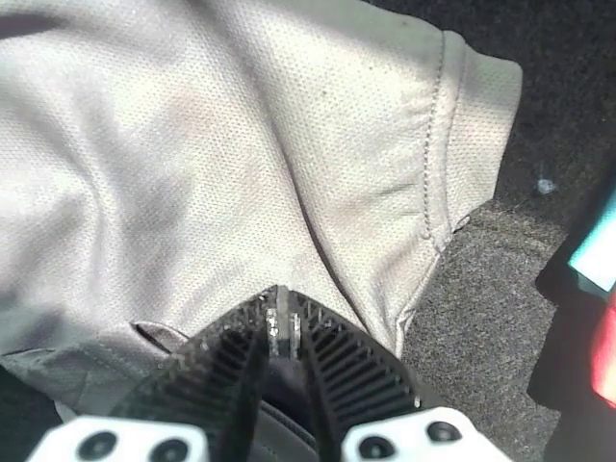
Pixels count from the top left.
depth at the sleeve at (x=472, y=115) (millimetres) = 149
the spot at pixel (x=573, y=205) camera range (millimetres) = 178
camera-to-spot at pixel (x=13, y=21) distance (millimetres) = 149
lens-to-spot at pixel (x=395, y=365) distance (millimetres) = 96
farther one between the spot at pixel (x=459, y=407) and the spot at pixel (x=196, y=47) = spot at pixel (x=459, y=407)
